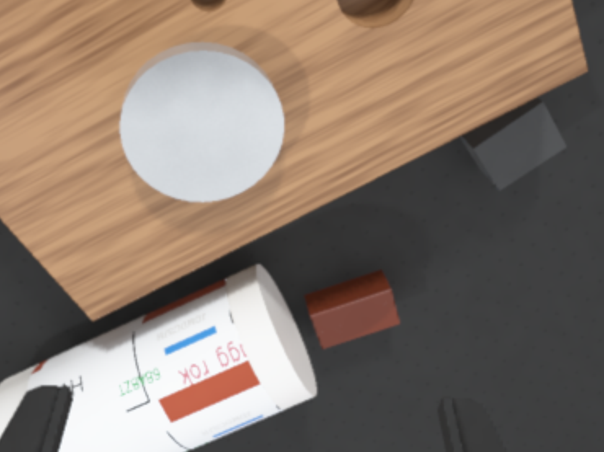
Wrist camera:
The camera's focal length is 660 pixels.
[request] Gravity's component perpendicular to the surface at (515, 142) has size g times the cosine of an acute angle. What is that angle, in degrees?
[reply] 0
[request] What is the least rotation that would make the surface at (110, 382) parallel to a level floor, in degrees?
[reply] 58
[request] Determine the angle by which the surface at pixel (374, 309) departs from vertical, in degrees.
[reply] 90
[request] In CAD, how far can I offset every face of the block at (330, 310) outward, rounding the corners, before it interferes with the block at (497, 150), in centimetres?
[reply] 7
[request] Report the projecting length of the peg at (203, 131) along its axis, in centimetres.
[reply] 1
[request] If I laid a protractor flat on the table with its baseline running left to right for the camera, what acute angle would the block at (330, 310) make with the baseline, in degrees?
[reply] 16
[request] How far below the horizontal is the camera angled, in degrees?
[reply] 56
